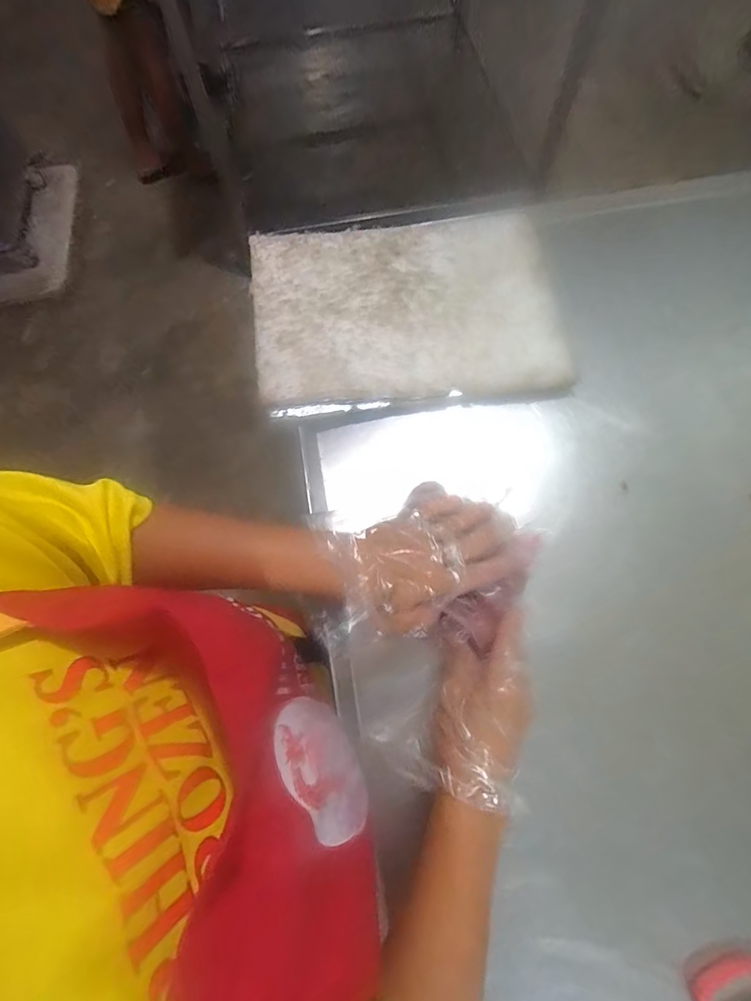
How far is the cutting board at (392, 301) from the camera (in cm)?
50.3
